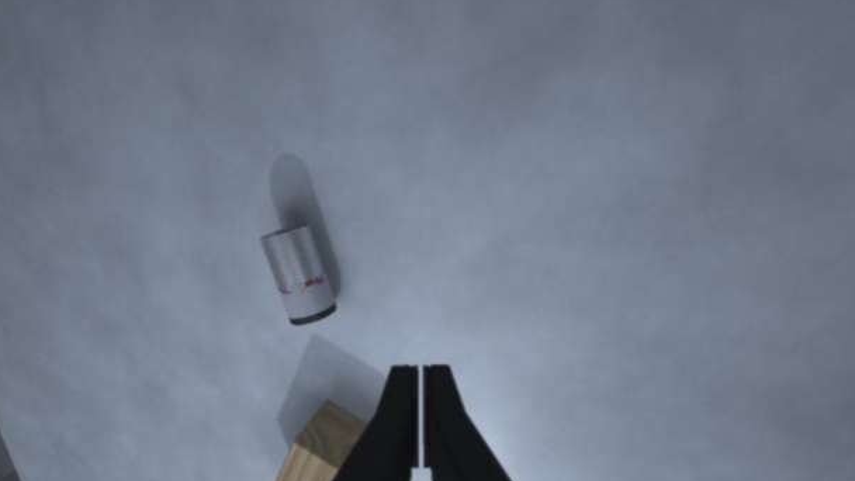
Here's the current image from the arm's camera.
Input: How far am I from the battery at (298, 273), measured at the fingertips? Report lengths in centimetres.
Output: ~15.5 cm.
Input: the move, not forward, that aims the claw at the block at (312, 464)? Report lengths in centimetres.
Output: 7.6 cm to the left and 12.8 cm down.
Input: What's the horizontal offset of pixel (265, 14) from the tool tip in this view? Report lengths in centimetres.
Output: 9.0 cm to the left.
